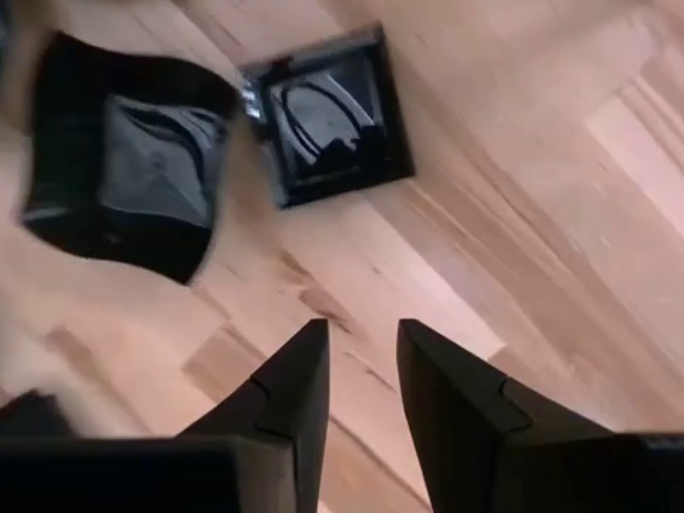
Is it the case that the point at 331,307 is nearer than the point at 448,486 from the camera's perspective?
No

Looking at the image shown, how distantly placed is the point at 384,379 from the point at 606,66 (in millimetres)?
170

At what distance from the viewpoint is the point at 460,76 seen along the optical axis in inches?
7.79

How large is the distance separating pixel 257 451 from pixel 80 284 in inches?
9.15

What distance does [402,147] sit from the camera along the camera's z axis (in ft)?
0.66

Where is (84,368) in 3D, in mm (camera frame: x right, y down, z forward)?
(-140, 61, 243)

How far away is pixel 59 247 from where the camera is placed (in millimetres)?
191

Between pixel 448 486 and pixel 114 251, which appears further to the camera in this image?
pixel 114 251

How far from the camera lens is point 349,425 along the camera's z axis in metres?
0.24

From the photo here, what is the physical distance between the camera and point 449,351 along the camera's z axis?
0.282ft

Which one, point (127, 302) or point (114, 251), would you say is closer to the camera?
point (114, 251)

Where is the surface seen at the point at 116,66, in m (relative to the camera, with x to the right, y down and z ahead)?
(-0.097, -0.081, 0.191)

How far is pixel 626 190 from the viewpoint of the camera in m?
0.20

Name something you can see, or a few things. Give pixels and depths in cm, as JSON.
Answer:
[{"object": "wavy square plate", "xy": [131, 170], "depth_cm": 20.8}, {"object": "flat square plate", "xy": [328, 117], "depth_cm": 19.6}]

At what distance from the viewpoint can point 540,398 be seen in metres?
0.07

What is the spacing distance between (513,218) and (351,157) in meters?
0.08

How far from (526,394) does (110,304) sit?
8.71 inches

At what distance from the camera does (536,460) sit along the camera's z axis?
0.05 m
